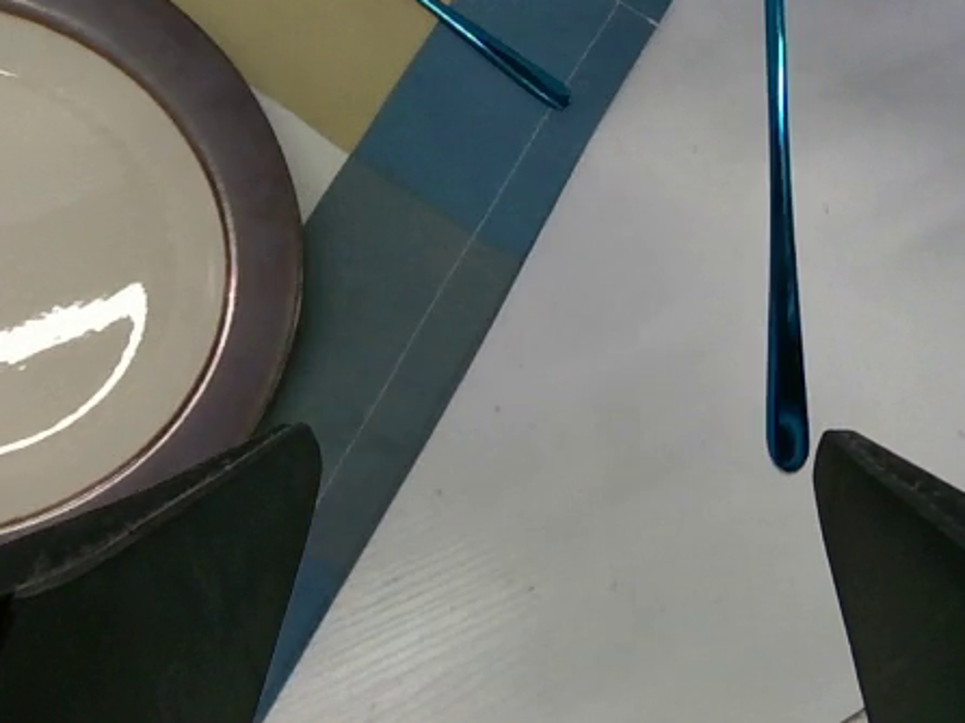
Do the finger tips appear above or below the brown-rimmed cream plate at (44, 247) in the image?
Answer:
below
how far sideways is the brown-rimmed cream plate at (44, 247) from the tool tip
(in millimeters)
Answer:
182 to the left
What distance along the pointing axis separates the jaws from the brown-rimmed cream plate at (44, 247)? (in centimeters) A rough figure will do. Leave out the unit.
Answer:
12
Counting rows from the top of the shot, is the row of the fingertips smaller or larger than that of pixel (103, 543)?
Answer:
smaller
